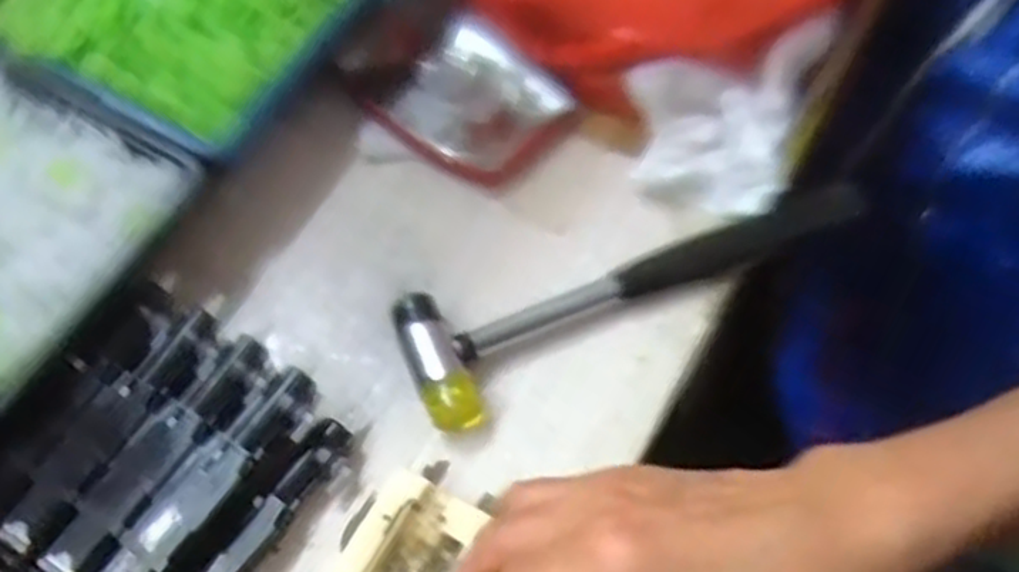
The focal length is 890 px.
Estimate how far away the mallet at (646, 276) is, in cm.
42.1
